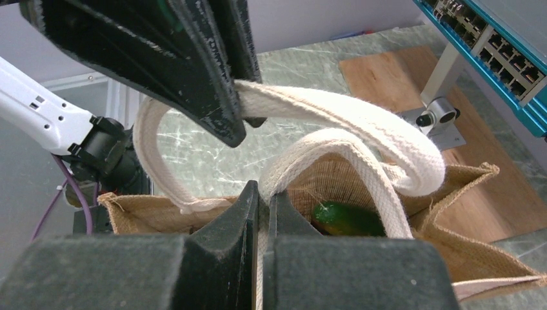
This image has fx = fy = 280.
Identify whichever of the spot at (394, 124) and the spot at (492, 164) lies farther from the camera. Return JSON.
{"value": "spot at (492, 164)"}

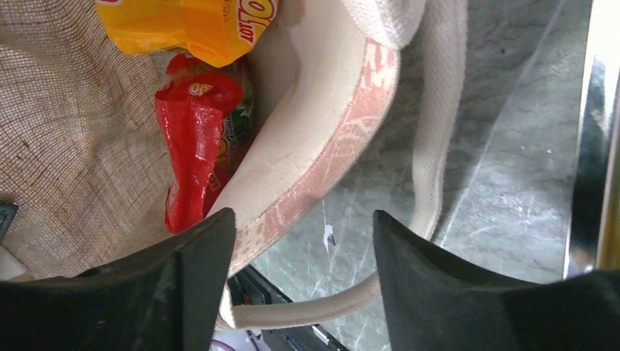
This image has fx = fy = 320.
Identify whichever of the spot at (600, 213) and the spot at (98, 306) lies farther from the camera. Return JSON.
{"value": "spot at (600, 213)"}

